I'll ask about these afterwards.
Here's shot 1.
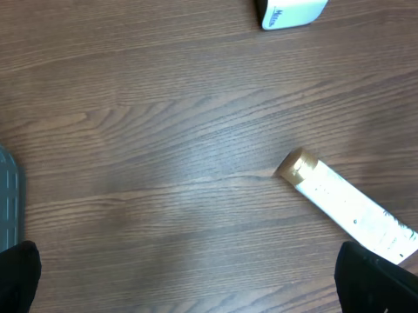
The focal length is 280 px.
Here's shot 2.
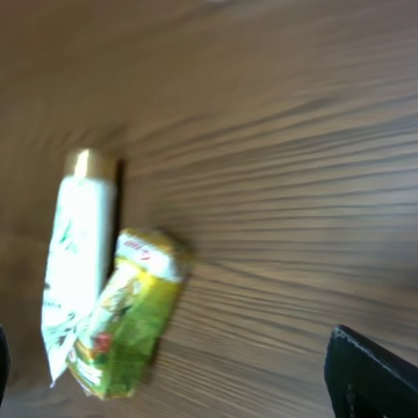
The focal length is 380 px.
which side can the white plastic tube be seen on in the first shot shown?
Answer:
Right.
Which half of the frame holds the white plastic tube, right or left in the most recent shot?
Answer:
Left.
